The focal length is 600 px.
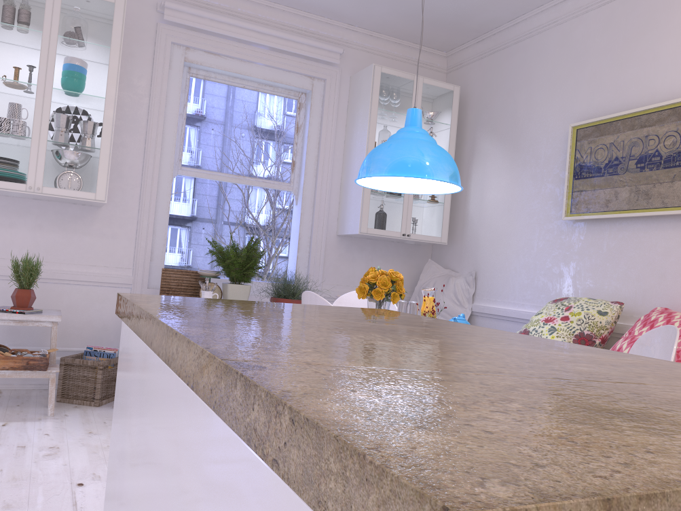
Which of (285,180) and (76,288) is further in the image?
(285,180)

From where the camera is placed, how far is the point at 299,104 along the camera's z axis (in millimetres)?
4912

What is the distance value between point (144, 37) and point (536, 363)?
425 cm

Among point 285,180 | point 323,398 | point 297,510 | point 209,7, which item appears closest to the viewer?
point 297,510

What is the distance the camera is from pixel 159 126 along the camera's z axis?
429cm

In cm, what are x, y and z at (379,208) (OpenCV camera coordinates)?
(30, -36, 464)

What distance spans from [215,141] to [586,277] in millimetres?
2827

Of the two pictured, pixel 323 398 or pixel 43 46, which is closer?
pixel 323 398

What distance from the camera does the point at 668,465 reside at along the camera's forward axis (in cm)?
30

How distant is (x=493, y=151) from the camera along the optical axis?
4706 mm

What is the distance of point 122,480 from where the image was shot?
945mm

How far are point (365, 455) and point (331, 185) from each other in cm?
467

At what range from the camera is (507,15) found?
4453 mm

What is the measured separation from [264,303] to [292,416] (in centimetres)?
100

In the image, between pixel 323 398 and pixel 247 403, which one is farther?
pixel 247 403

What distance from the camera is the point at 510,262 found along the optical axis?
441 centimetres

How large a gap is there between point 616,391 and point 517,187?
408cm

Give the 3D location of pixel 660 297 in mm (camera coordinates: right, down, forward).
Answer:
(1758, 233, 3318)

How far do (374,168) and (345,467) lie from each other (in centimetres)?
275

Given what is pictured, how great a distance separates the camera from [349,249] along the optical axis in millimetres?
4968

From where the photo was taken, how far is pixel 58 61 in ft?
12.0

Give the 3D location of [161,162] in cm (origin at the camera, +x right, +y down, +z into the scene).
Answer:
(-129, -67, 434)

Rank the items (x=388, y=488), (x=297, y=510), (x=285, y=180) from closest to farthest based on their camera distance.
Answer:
(x=388, y=488) < (x=297, y=510) < (x=285, y=180)
